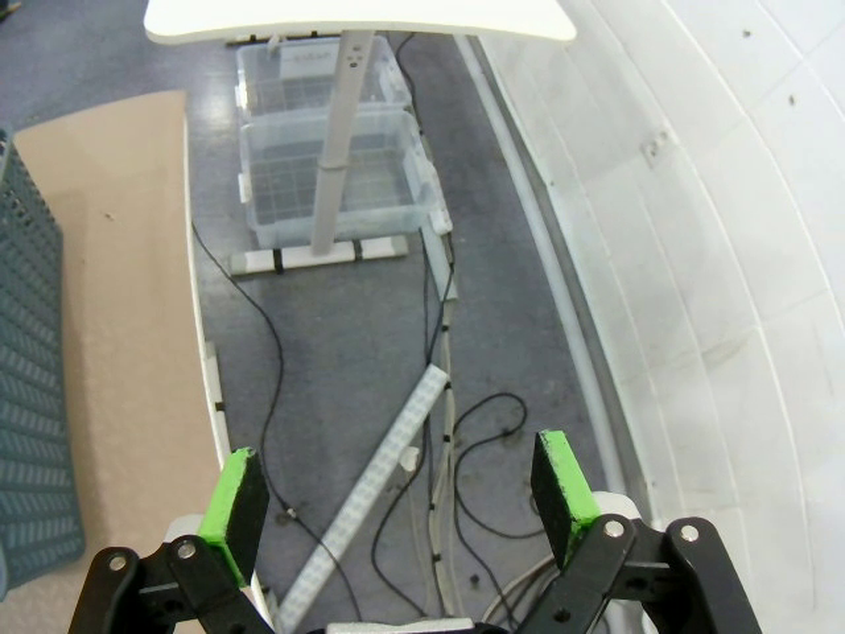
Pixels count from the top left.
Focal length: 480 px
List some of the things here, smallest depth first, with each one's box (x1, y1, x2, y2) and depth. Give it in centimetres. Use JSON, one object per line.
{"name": "blue plastic basket", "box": [0, 128, 84, 600], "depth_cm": 20.4}
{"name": "white metal bar", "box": [312, 30, 375, 256], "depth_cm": 61.4}
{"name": "white metal bar", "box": [279, 365, 449, 633], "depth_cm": 108.5}
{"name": "white metal bar", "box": [230, 235, 408, 276], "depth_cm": 128.4}
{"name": "clear plastic storage box", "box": [240, 111, 449, 248], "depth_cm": 147.3}
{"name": "clear plastic storage box", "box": [236, 37, 411, 122], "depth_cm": 148.7}

